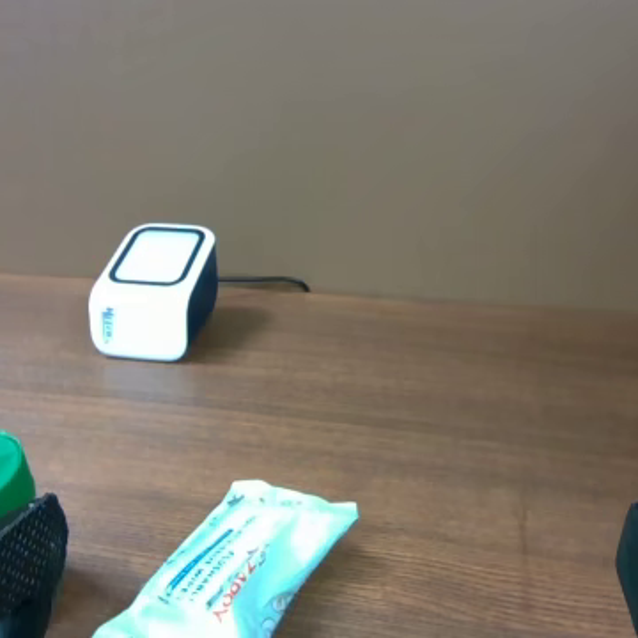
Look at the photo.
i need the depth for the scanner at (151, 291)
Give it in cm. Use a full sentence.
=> From the viewpoint of this photo, the scanner at (151, 291) is 49.0 cm away.
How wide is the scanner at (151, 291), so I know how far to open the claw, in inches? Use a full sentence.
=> The scanner at (151, 291) is approximately 4.4 in in width.
